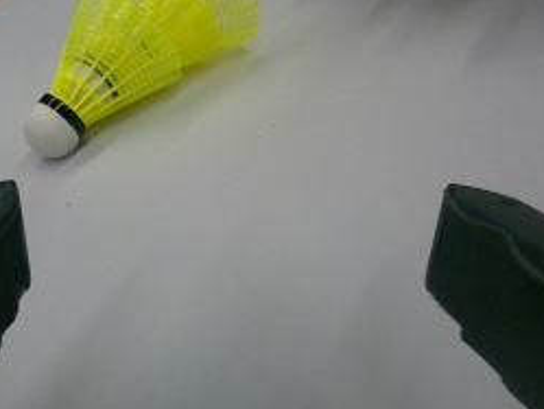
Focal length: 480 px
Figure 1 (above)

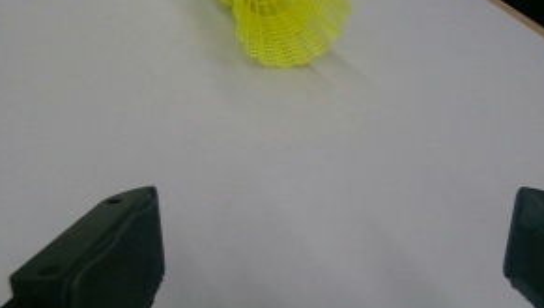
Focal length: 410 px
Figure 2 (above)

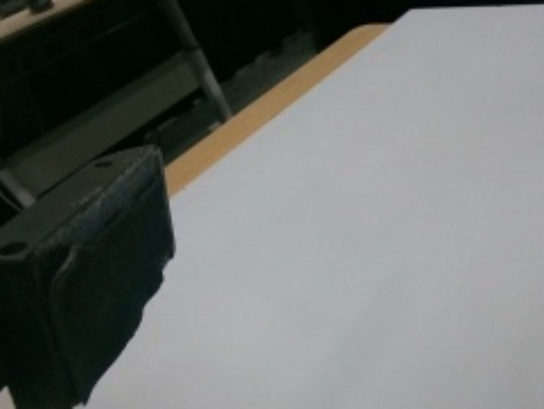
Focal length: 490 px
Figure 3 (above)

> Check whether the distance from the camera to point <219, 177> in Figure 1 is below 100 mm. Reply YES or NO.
NO
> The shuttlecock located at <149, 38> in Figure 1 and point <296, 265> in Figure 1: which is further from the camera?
the shuttlecock located at <149, 38> in Figure 1
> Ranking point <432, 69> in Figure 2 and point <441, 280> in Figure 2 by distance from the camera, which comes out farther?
point <432, 69> in Figure 2
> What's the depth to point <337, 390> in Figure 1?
132 mm
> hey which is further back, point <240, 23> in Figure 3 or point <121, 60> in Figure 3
point <240, 23> in Figure 3
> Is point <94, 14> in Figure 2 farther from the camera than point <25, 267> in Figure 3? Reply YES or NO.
YES
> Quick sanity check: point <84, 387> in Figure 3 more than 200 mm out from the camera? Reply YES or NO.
NO
